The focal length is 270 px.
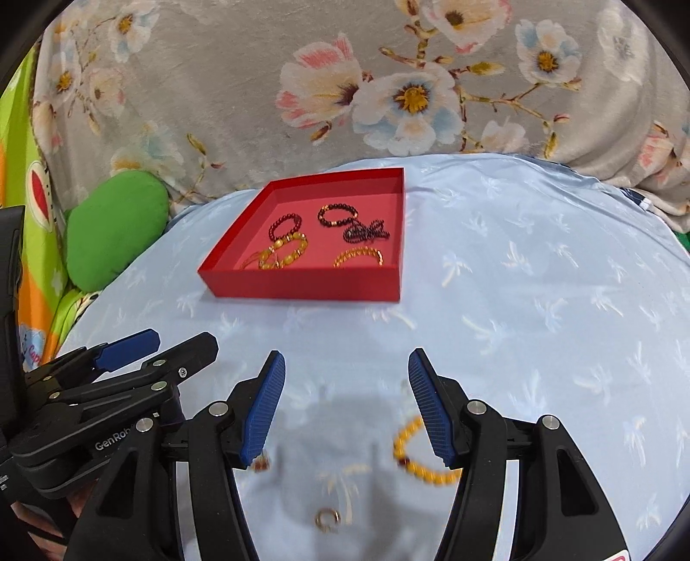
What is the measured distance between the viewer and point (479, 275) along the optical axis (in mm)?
269

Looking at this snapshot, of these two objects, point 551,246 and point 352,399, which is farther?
point 551,246

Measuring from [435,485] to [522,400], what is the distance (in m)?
0.094

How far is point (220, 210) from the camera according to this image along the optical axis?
1.640 ft

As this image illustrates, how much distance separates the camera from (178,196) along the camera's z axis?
23.92 inches

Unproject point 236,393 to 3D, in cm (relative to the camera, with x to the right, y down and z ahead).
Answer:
(-4.0, 3.7, 8.6)

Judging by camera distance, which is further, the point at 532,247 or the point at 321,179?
the point at 321,179

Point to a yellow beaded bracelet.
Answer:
(410,453)

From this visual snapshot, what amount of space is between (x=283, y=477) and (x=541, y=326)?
0.262m

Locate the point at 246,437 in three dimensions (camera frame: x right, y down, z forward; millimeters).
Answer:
(-30, 44, 67)

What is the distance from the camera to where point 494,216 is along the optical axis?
1.120 feet

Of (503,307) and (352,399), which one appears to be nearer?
(352,399)

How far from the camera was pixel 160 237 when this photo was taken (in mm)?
508

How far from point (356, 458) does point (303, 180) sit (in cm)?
42.3

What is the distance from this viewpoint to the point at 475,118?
420 mm

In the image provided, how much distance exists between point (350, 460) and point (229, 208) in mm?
506

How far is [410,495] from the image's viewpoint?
0.138 m

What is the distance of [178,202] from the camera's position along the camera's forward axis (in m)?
0.623
